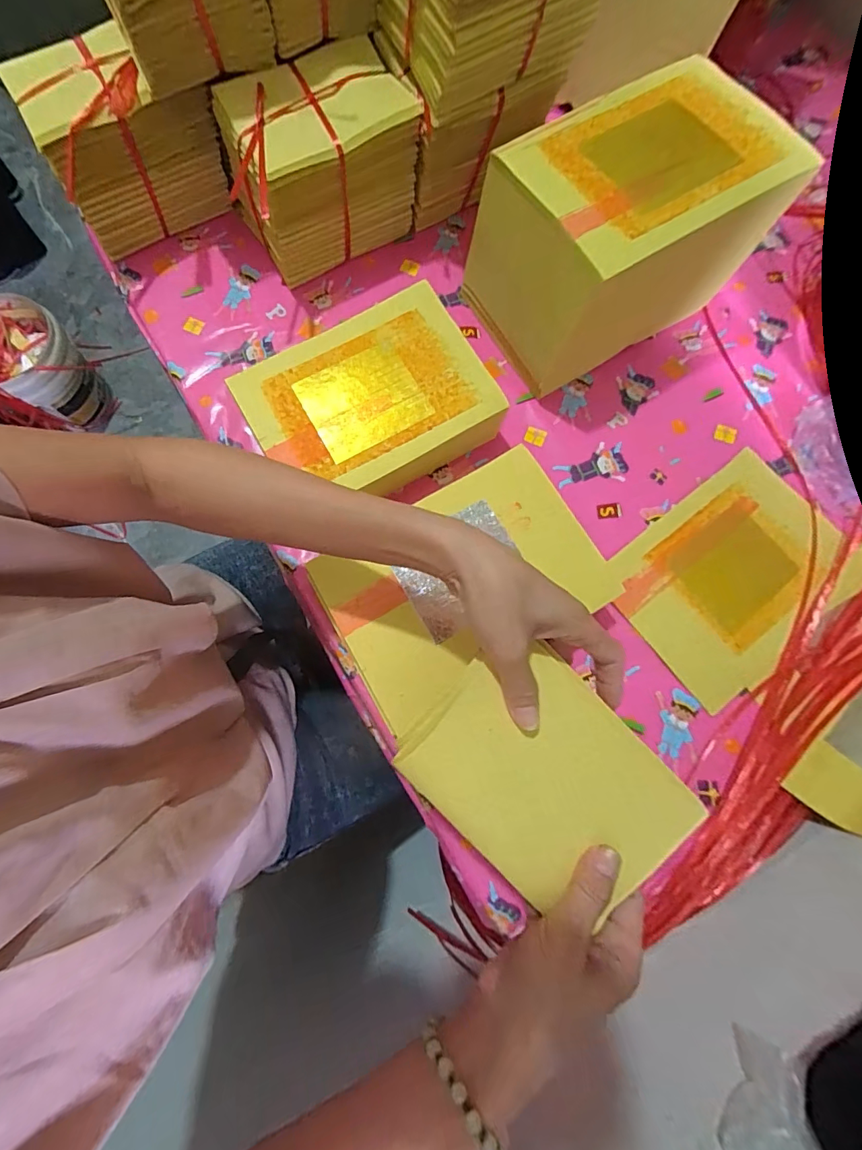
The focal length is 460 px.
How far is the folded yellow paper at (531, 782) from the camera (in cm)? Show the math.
Edges: (451, 691), (643, 883)
Actual size ≈ 17.0 cm
Apparent size = √((643 − 451)² + (883 − 691)²) = 272 px
Depth = focal length × actual size / apparent size = 460 × 17.0 / 272 = 28.8 cm
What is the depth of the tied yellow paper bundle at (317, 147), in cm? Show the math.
Edges: (296, 59), (366, 253)
Actual size ≈ 21.9 cm
Apparent size = √((366 − 296)² + (253 − 59)²) = 206 px
Depth = focal length × actual size / apparent size = 460 × 21.9 / 206 = 48.9 cm
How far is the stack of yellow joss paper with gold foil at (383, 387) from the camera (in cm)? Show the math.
Edges: (263, 452), (472, 347)
Actual size ≈ 23.7 cm
Apparent size = √((472 − 263)² + (452 − 347)²) = 234 px
Depth = focal length × actual size / apparent size = 460 × 23.7 / 234 = 46.6 cm
